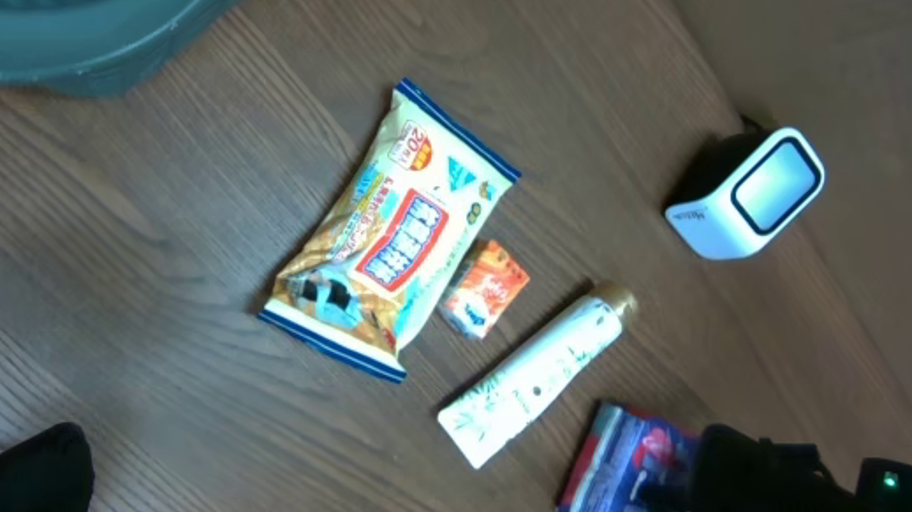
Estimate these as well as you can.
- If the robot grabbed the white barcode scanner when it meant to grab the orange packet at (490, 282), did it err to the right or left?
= right
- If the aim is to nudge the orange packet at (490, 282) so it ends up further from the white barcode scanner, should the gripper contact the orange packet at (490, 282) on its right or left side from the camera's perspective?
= right
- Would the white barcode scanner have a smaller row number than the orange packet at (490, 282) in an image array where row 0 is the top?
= yes
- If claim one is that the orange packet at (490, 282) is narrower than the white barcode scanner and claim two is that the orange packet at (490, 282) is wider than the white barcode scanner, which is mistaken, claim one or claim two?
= claim two
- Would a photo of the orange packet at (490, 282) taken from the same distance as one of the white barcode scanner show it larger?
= no
